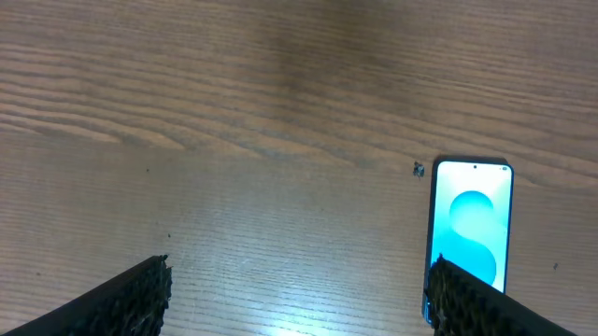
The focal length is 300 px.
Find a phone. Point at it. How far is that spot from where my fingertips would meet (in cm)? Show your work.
Where the fingertips would meet: pixel (298, 275), depth ≈ 9.5 cm
Phone: pixel (472, 178), depth ≈ 28.3 cm
Forward = object depth - fingertip depth = 28.3 - 9.5 = 18.8 cm
Right of the fingertips ≈ 16.1 cm
Down from the fingertips ≈ -2.4 cm
Distance = √(forward² + right² + down²) = √(18.8² + 16.1² + (-2.4)²) = 24.9 cm
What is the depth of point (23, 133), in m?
0.281
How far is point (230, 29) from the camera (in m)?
0.286
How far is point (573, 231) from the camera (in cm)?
29.5
